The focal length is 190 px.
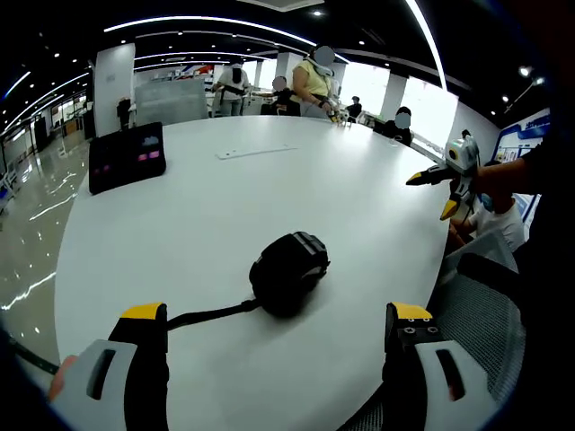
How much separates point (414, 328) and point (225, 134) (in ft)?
2.75

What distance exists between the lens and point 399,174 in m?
0.71

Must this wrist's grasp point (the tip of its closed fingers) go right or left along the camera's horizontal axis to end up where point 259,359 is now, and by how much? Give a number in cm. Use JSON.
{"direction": "left", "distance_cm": 2.9}

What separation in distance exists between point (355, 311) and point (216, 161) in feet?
1.63

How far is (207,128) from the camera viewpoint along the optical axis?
0.78 meters

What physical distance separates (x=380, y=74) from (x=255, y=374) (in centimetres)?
673.6

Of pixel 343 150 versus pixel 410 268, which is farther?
pixel 343 150

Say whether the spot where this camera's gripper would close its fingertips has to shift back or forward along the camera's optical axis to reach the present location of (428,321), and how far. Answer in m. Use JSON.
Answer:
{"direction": "back", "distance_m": 0.047}

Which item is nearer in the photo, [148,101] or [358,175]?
[358,175]

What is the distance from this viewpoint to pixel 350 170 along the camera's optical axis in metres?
0.61

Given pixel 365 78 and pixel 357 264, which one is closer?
pixel 357 264

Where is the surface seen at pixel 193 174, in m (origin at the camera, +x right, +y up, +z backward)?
(-0.223, 0.111, -0.428)

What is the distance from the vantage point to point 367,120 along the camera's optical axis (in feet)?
14.84

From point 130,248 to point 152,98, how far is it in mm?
1016

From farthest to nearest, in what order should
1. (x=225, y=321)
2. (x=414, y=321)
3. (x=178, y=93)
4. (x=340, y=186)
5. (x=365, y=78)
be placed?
(x=365, y=78)
(x=178, y=93)
(x=340, y=186)
(x=225, y=321)
(x=414, y=321)

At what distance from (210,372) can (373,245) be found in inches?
12.99

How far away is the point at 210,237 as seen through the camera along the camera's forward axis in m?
0.29

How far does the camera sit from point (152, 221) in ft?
0.94

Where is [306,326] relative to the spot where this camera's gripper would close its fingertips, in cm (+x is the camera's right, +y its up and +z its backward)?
(2.5, -7.1, -8.6)

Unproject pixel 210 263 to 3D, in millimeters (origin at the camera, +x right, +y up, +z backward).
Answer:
(-102, -63, -249)

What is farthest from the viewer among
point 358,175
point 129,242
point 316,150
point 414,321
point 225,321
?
point 316,150

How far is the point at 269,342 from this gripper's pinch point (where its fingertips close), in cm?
10.3

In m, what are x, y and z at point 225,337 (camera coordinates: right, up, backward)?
(-0.064, -0.131, -0.173)

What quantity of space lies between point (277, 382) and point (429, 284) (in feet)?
1.03

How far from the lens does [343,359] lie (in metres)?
0.17

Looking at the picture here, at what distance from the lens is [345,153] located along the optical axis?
0.77 metres

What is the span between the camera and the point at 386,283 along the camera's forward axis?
0.27 m
